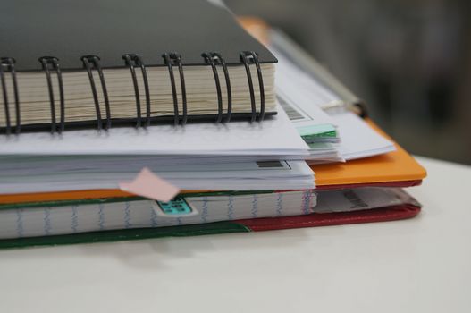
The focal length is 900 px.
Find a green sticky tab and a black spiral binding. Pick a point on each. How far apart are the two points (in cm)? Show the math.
Green sticky tab: at (317, 131), depth ≈ 30.5 cm
Black spiral binding: at (58, 72), depth ≈ 28.3 cm
Offset across the image ≈ 8.6 cm
Depth offset = 30.5 - 28.3 = 2.2 cm
Straight-line distance = sqrt(offset across the image^2 + depth offset^2) = sqrt(8.6^2 + 2.2^2) = 8.9 cm
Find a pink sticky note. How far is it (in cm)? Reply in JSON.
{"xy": [150, 187], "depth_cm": 27.8}
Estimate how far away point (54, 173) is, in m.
0.28
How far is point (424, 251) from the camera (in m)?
0.29
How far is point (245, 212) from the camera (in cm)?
30.1
